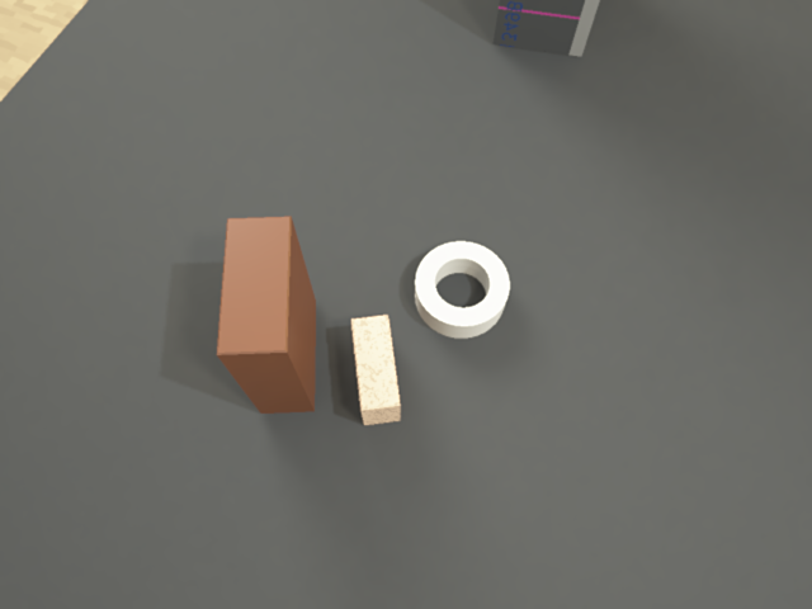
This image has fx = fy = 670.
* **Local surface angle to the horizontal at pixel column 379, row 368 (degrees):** 0
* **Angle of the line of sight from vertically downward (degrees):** 24
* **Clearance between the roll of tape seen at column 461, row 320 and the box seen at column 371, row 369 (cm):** 2.2
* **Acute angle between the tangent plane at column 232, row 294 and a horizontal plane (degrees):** 0
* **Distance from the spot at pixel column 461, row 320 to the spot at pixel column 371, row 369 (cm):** 6.1
